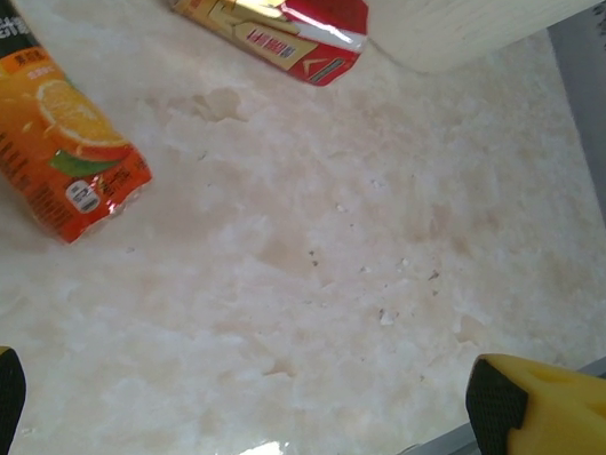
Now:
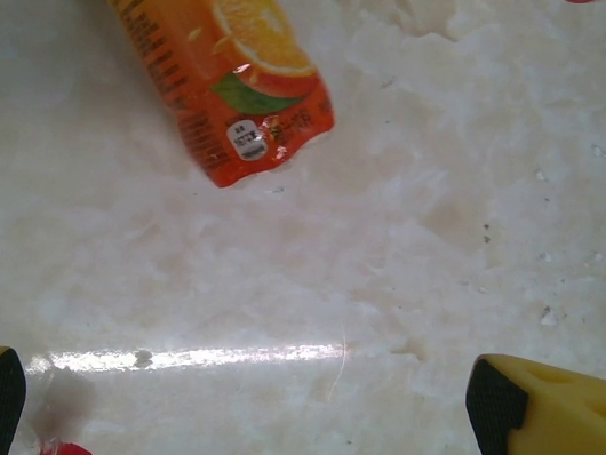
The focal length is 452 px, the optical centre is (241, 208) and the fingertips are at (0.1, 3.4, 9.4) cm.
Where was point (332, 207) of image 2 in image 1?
[179, 258]
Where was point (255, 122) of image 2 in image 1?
[86, 181]
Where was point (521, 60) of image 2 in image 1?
[299, 128]
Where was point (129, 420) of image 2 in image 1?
out of view
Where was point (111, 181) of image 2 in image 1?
out of view
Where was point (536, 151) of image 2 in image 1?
[331, 190]
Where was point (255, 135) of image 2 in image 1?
[88, 190]
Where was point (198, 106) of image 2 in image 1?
[39, 180]
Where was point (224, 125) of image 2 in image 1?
[62, 188]
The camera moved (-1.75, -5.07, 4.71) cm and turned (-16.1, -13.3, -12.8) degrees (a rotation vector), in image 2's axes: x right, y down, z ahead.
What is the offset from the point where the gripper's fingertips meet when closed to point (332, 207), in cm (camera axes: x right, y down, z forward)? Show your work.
Match in image 1: (179, 258)
Lens distortion: small
Without the rotation = (179, 258) rotated by (16.1, 13.3, 12.8) degrees = (289, 127)
Disparity in y = 127 - 207 = -80 px
Pixels from centre = 127 - 208 = -81 px
Depth = (focal length × move down - pixels from centre × move ahead) / disparity = (452 × (-5.07) - (-81) × 4.71) / (-80) = (-2291.64 - (-381.51)) / (-80) = -1910.13 / (-80) = 23.9 cm
Right of the camera = (x - centre x) × depth / focal length = (332 - 241) × 23.9 / 452 = 4.8 cm
Down from the camera = (y - centre y) × depth / focal length = (207 - 208) × 23.9 / 452 = -0.1 cm
Offset = (right, down, depth) - fingertips = (4.8, -0.1, 23.9) - (0.1, 3.4, 9.4) = (4.7, -3.5, 14.5) cm
Between the fingers? no
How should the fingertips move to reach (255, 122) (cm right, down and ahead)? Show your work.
Match in image 1: (86, 181)
Lens distortion: small
Without the rotation = (86, 181) rotated by (16.1, 13.3, 12.8) degrees = (214, 30)
Disparity in y = 30 - 122 = -92 px
Pixels from centre = 30 - 208 = -178 px
Depth = (focal length × move down - pixels from centre × move ahead) / disparity = (452 × (-5.07) - (-178) × 4.71) / (-92) = (-2291.64 - (-838.38)) / (-92) = -1453.26 / (-92) = 15.8 cm
Right of the camera = (x - centre x) × depth / focal length = (255 - 241) × 15.8 / 452 = 0.5 cm
Down from the camera = (y - centre y) × depth / focal length = (122 - 208) × 15.8 / 452 = -3.0 cm
Offset = (right, down, depth) - fingertips = (0.5, -3.0, 15.8) - (0.1, 3.4, 9.4) = (0.4, -6.4, 6.4) cm
Between the fingers? no
